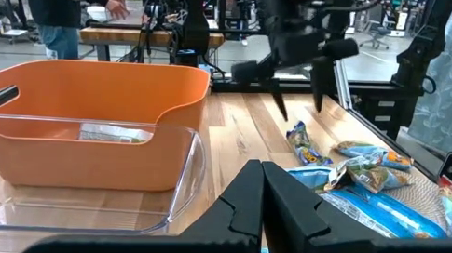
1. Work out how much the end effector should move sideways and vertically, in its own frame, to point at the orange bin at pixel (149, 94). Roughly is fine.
0.16 meters to the left, 0.07 meters down.
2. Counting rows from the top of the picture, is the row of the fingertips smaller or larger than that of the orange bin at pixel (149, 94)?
Larger.
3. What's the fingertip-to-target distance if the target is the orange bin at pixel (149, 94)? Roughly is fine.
Approx. 0.44 meters.
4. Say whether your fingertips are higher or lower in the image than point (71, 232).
Higher.
